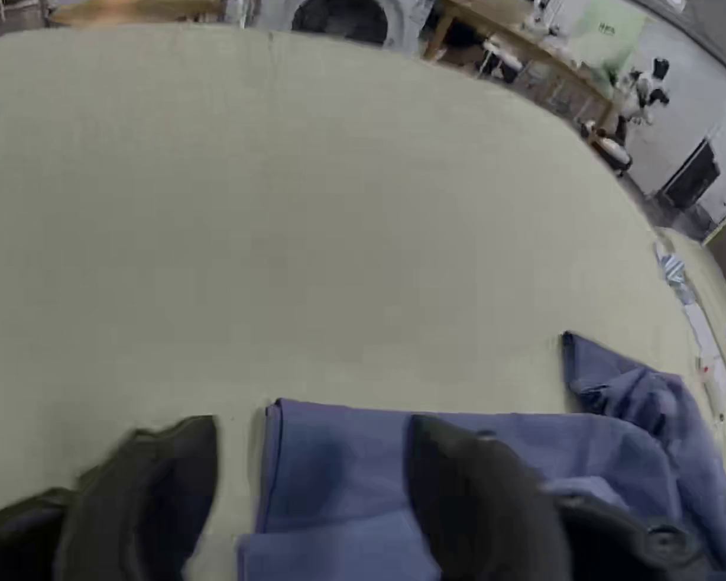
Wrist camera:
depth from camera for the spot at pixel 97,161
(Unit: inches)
8.1
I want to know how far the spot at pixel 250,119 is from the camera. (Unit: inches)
11.9
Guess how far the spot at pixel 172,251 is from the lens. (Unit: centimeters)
19.4
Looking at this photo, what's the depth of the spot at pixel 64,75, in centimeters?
24.9
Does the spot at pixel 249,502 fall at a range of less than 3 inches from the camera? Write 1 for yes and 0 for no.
0
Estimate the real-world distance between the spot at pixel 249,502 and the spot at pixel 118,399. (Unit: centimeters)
8.5
